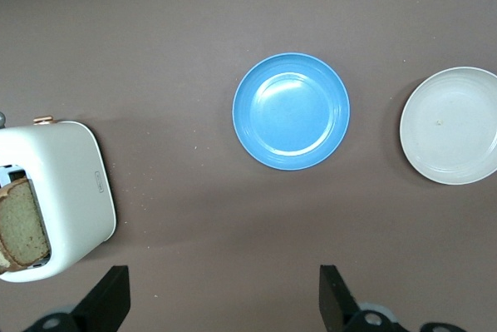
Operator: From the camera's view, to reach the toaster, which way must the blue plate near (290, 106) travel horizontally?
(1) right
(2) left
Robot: (2) left
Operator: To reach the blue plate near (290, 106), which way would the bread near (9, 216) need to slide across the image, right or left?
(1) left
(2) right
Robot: (2) right
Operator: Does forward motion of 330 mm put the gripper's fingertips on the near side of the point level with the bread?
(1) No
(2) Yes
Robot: (1) No
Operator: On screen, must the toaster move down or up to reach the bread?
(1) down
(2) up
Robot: (1) down
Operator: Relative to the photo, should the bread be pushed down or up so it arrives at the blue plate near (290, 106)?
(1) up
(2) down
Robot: (1) up
